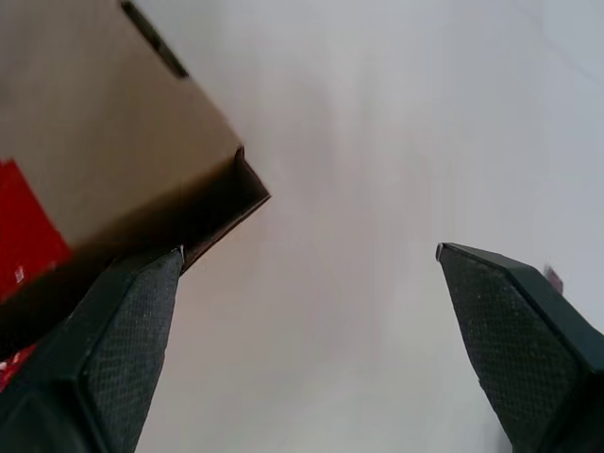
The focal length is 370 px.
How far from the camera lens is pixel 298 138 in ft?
0.531

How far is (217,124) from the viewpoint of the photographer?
0.318 feet

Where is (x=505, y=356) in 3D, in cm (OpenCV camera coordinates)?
(4.1, 2.6, 7.2)

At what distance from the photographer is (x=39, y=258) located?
0.082 m

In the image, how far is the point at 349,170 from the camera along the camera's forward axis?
0.531 ft

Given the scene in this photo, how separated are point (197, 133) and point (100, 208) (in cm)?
3.0

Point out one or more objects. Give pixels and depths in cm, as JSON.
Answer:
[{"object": "box", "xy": [103, 131], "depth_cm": 9.1}, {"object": "red tape", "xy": [27, 235], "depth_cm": 8.2}, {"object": "pale worktop", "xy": [377, 142], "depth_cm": 17.0}]

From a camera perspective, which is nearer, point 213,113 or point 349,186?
point 213,113

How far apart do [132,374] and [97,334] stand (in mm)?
14

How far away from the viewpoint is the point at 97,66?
9.4 centimetres

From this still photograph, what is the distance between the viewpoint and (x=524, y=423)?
6.6cm

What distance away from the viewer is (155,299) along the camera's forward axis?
0.079 metres

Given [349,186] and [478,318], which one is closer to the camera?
[478,318]

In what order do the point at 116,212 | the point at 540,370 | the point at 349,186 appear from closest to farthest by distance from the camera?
1. the point at 540,370
2. the point at 116,212
3. the point at 349,186

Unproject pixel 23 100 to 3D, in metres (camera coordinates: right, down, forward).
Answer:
(-0.068, -0.031, 0.090)

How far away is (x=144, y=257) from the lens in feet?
0.282

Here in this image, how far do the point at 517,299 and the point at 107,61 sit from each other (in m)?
0.109

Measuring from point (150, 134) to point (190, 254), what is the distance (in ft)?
0.106
